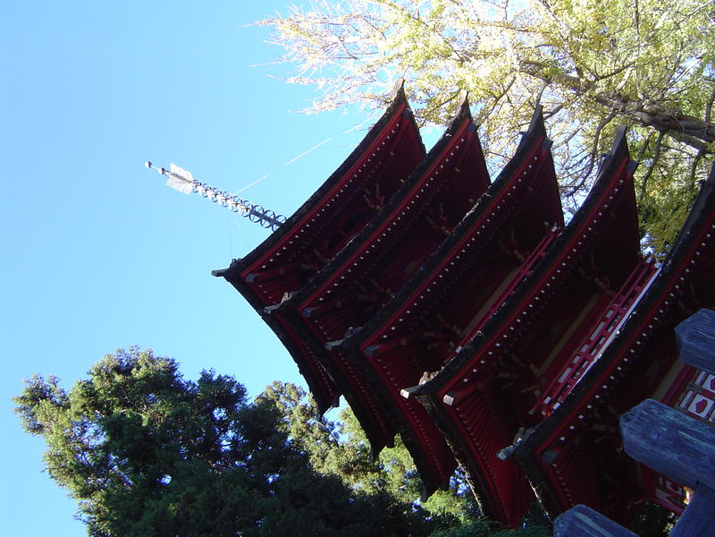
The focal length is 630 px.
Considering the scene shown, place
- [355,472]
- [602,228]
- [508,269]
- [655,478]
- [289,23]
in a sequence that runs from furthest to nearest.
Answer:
1. [355,472]
2. [289,23]
3. [508,269]
4. [602,228]
5. [655,478]

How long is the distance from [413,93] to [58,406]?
14435mm

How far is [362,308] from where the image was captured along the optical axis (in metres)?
11.3

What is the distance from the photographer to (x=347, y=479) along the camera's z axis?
19.0 meters

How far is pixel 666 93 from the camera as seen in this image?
12656 mm

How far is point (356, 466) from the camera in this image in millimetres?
19359

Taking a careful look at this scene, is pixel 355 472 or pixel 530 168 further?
pixel 355 472

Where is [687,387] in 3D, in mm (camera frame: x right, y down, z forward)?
(3776, 1354, 7191)

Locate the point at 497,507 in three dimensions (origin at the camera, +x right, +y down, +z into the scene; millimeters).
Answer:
(2075, 3533, 9328)

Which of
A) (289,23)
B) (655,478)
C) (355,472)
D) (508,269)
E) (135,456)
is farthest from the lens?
(355,472)

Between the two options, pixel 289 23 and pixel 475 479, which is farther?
pixel 289 23

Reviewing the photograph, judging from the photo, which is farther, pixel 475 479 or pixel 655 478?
pixel 475 479

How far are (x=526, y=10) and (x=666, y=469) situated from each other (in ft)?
34.5

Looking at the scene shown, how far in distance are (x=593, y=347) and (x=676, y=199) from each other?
495 centimetres

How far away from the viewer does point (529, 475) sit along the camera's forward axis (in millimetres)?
7195

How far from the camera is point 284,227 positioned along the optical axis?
11.3 m

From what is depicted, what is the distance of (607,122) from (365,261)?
5.27 meters

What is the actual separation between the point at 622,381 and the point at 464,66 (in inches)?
289

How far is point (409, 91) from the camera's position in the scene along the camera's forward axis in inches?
535

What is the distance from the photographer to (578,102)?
41.0ft

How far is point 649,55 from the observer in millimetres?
10750

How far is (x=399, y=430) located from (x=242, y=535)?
5.19 m

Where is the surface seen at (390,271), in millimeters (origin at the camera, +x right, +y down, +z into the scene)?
(576, 55, 11102)
